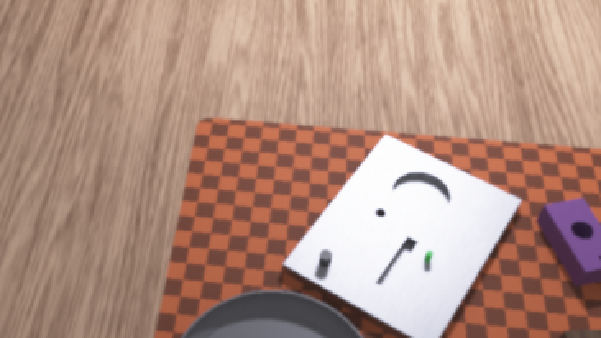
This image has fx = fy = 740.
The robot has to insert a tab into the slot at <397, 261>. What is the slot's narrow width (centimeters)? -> 1 cm.
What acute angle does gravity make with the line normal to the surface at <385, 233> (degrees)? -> 0 deg.
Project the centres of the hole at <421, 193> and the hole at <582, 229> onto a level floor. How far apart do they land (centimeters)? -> 12 cm.
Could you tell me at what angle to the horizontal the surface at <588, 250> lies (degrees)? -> 0 deg.
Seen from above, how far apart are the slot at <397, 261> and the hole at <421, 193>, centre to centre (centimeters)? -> 7 cm.
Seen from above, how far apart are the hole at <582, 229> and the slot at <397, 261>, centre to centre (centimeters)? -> 14 cm.
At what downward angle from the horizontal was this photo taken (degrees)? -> 49 deg.
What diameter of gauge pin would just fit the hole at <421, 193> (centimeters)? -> 5 cm.
